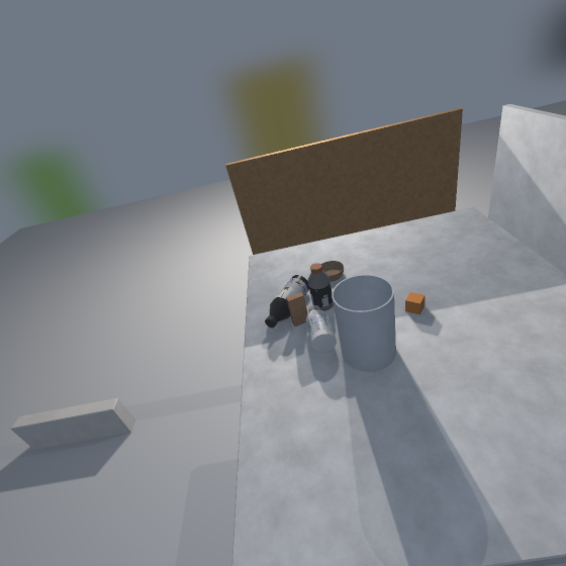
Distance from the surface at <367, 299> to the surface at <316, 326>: 0.131 metres
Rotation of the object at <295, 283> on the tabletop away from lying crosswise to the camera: 61°
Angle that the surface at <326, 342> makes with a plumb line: 0°
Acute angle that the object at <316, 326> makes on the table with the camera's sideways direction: 84°
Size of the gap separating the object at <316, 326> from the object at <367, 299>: 0.009 metres
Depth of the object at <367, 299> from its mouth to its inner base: 0.160 metres
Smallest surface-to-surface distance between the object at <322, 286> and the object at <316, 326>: 0.022 metres
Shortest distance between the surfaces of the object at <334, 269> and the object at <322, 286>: 0.068 metres
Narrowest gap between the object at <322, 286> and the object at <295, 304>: 0.036 metres
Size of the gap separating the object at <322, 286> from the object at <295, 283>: 0.025 metres
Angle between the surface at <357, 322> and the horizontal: 90°
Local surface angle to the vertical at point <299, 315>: 0°
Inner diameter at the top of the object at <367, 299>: 0.115 metres
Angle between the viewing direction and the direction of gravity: 56°
